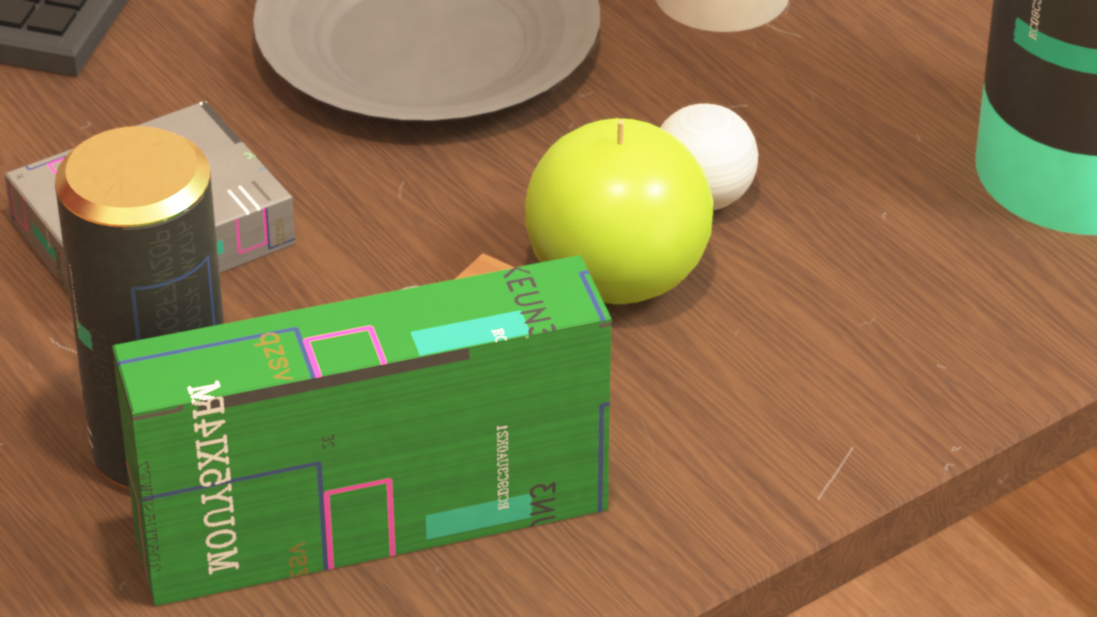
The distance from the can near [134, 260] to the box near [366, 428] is 0.10 m.
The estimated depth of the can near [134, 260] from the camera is 1.07 m.
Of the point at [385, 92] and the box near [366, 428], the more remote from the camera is the point at [385, 92].
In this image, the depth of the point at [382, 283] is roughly 1.23 m.
